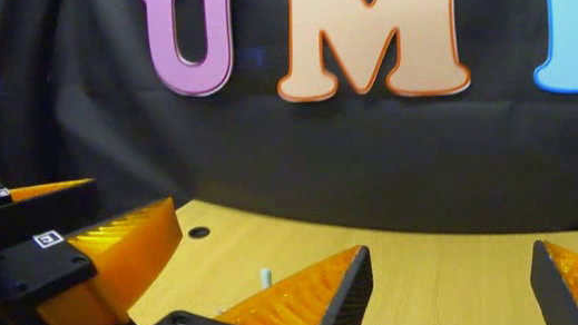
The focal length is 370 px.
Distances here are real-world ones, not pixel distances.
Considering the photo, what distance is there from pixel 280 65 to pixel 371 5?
0.645 feet

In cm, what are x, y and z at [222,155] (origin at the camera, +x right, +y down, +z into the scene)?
(-14.0, -1.2, 73.2)

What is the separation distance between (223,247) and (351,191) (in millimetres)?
275

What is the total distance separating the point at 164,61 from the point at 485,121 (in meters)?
0.617

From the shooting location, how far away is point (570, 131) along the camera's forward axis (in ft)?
1.450

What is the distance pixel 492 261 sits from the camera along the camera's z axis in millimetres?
489

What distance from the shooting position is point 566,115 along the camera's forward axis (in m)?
0.434

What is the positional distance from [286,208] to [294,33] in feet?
1.250

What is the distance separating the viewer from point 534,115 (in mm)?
458

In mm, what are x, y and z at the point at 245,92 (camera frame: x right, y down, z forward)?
(-85, -137, 652)

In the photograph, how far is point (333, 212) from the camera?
69.4cm

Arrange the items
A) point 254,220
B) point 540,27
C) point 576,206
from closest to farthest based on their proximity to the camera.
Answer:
point 540,27
point 576,206
point 254,220

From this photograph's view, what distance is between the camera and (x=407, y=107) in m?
0.541

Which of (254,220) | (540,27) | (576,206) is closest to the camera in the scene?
(540,27)

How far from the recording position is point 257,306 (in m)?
0.108

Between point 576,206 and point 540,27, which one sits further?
point 576,206

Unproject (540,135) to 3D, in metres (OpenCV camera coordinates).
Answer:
(0.398, -0.040, 0.467)

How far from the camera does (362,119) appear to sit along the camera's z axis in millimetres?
581

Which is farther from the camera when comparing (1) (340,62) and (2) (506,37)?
(1) (340,62)

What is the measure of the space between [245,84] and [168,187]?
1.148 feet

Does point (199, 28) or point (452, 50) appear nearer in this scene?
point (452, 50)

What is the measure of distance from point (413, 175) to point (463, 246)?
0.548 feet

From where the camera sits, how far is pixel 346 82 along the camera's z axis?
1.856 ft
